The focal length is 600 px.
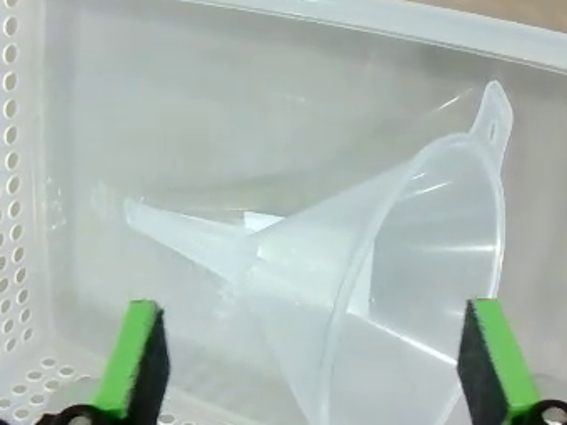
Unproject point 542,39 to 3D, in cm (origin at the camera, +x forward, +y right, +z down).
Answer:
(10.5, 5.0, -3.3)

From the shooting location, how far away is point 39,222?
274 millimetres

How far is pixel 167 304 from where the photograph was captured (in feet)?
0.853

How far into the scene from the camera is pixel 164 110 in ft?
0.742

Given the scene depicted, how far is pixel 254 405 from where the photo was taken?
26.3cm

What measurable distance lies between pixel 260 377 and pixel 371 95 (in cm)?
13.2

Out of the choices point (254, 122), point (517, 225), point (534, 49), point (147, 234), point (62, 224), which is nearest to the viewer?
point (534, 49)

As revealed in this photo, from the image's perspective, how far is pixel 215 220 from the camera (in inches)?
9.23

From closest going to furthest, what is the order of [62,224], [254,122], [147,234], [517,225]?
[517,225] → [254,122] → [147,234] → [62,224]

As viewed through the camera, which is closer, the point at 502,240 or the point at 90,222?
the point at 502,240

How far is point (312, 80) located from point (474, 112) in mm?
55

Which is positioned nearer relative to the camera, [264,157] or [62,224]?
[264,157]

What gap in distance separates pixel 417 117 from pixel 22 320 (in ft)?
0.708

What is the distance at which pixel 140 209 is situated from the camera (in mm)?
242

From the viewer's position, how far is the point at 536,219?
0.614 ft

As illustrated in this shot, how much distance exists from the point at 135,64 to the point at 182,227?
0.216 feet

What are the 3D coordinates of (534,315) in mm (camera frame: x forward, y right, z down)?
(199, 88, 38)

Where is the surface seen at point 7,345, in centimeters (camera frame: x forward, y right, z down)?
(27.5, -13.7, 6.8)

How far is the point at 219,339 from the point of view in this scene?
0.257 metres

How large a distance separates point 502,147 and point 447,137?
0.060ft

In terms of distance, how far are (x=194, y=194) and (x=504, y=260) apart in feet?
0.390

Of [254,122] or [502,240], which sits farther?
[254,122]

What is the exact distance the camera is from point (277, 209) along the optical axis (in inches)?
8.78
